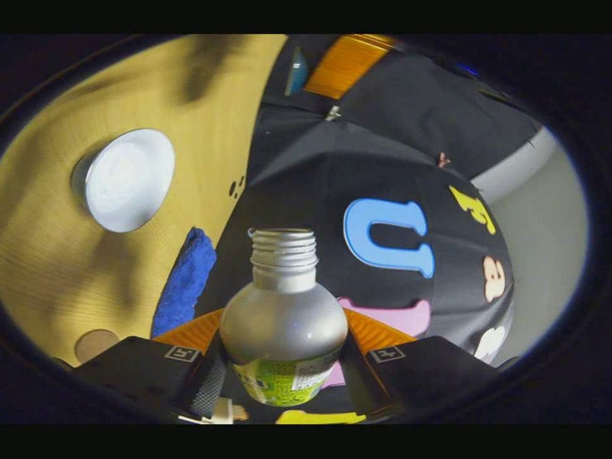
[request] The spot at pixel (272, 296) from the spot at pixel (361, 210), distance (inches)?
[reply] 23.1 inches.
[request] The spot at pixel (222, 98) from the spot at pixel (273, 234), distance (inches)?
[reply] 11.1 inches.
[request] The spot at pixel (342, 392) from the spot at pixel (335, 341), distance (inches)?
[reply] 13.8 inches.
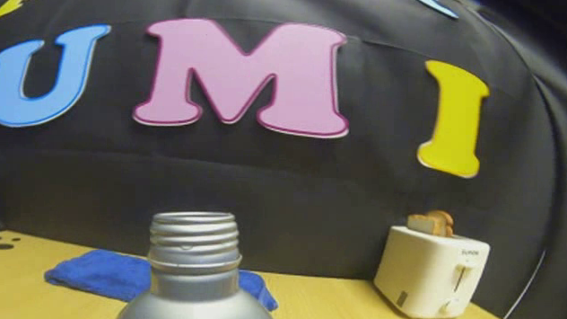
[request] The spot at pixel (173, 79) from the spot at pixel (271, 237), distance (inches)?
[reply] 14.1 inches.
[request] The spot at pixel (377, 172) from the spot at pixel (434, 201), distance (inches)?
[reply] 5.9 inches.
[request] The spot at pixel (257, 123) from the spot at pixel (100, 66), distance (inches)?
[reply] 12.4 inches.
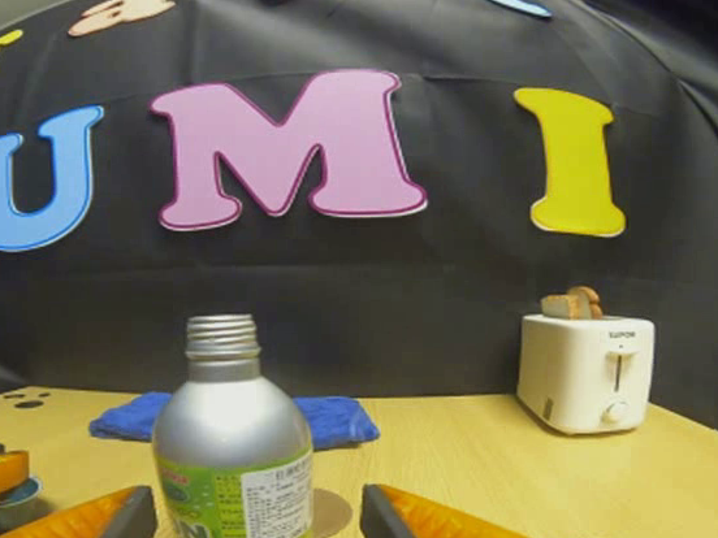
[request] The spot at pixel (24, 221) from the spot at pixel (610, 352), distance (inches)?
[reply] 32.9 inches.
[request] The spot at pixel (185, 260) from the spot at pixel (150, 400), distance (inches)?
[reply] 9.1 inches.
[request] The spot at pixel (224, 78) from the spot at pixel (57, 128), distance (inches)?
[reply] 11.0 inches.
